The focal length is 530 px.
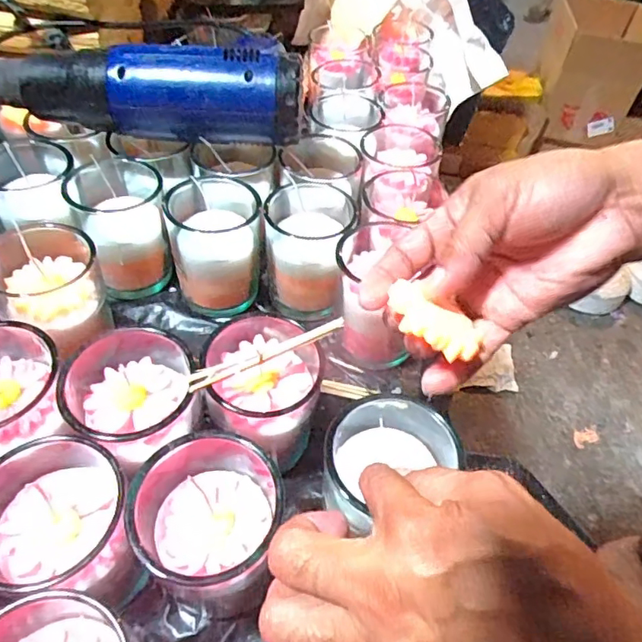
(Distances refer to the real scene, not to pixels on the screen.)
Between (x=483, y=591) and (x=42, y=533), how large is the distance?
0.684 feet

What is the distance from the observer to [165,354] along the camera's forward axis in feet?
1.113

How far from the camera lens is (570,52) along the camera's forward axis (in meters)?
1.536

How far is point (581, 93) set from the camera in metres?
1.603

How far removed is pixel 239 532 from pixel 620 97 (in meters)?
1.833

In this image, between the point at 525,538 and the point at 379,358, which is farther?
the point at 379,358

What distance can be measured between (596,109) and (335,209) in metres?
1.542

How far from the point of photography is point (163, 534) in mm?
271

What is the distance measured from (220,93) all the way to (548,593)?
38.5 centimetres

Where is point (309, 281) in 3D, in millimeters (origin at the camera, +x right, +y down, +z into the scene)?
(-9, -32, 424)

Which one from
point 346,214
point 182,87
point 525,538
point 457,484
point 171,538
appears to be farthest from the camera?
point 346,214

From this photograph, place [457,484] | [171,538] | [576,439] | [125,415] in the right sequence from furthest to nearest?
[576,439]
[125,415]
[171,538]
[457,484]

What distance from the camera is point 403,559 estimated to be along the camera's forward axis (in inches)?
7.51

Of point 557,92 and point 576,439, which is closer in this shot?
point 576,439

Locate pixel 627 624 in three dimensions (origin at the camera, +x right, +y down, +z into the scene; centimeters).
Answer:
(10.4, 10.2, 17.9)

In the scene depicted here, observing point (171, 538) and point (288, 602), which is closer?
point (288, 602)

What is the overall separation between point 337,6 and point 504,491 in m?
0.646

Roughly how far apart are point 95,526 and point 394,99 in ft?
1.657

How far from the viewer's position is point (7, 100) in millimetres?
424

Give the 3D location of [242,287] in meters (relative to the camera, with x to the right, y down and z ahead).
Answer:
(-0.065, -0.028, 0.437)

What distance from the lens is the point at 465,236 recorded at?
271 mm

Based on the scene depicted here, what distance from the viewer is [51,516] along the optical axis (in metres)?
0.265

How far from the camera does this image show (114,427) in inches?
11.52
